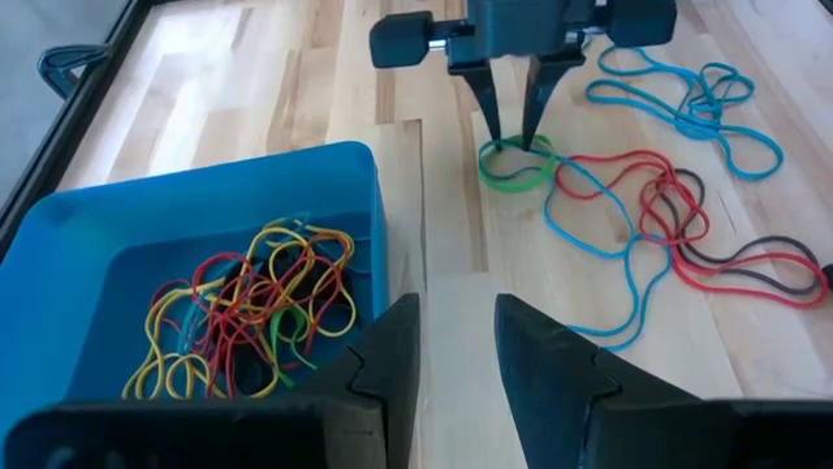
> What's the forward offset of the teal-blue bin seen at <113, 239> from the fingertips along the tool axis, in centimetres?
I'd say 22.3 centimetres.
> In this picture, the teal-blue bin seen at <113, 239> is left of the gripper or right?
Should be left.
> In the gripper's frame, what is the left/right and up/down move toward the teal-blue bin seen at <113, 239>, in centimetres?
Move 26.1 centimetres left and 6.1 centimetres down.
